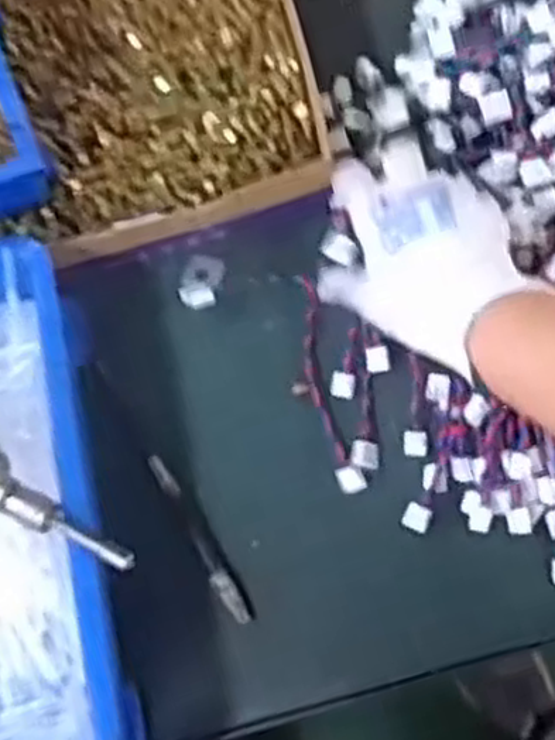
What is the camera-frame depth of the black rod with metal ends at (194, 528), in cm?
58.5
